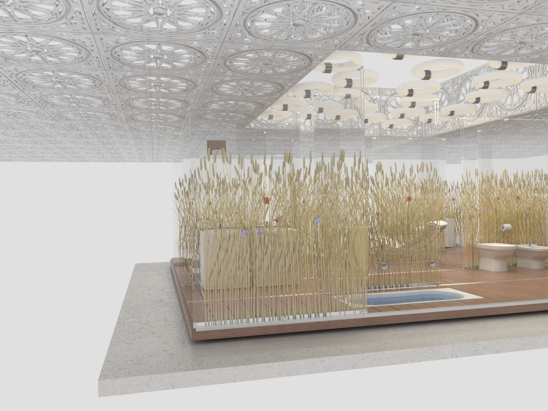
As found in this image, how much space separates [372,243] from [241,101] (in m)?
2.81

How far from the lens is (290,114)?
15.6 feet

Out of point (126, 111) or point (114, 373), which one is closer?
point (114, 373)

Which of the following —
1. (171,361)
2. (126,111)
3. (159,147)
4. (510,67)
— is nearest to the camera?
(171,361)

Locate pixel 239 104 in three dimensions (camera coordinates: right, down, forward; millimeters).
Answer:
(-337, -989, 4630)

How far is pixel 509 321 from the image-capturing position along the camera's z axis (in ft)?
17.1

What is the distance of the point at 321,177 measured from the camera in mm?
4838

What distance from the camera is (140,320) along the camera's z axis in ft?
18.2

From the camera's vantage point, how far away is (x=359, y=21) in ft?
13.9

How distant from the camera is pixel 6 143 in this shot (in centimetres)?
1181

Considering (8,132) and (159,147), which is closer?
(8,132)

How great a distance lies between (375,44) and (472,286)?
3601 millimetres

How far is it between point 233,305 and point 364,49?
2.98 m

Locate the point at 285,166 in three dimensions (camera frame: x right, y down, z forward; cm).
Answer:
(12, -39, 474)

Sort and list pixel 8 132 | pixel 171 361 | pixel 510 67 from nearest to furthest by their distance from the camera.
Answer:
pixel 171 361
pixel 510 67
pixel 8 132

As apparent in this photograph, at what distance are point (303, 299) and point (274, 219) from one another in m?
0.86

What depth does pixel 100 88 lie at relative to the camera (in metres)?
6.46

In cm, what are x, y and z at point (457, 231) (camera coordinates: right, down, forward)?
(479, 69, 1238)

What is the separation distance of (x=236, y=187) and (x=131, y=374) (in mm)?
1908

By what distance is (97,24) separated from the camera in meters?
4.23

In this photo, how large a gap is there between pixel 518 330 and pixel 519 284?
194 centimetres

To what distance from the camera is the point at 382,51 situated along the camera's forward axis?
5.10m

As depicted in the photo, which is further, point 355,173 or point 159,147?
point 159,147
